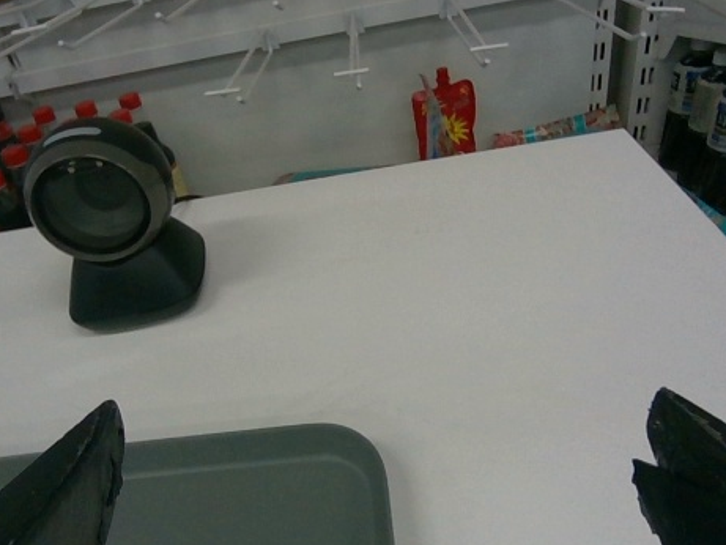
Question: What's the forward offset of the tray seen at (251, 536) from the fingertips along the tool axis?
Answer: 4.6in

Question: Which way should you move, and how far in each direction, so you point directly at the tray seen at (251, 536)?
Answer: left 1.6in, then down 7.4in

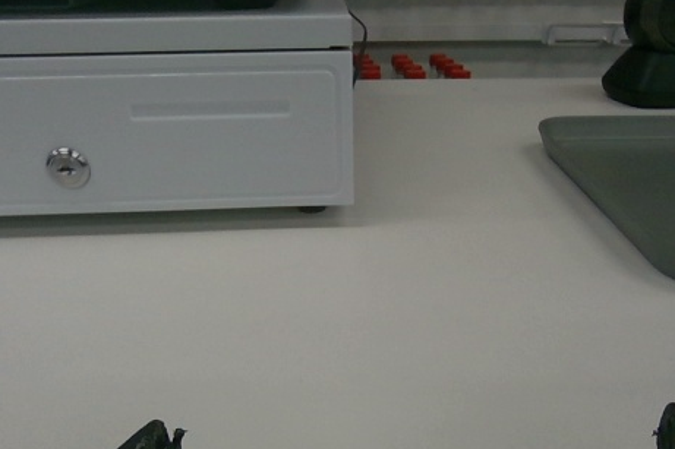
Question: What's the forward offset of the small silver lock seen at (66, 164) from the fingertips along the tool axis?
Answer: 8.2in

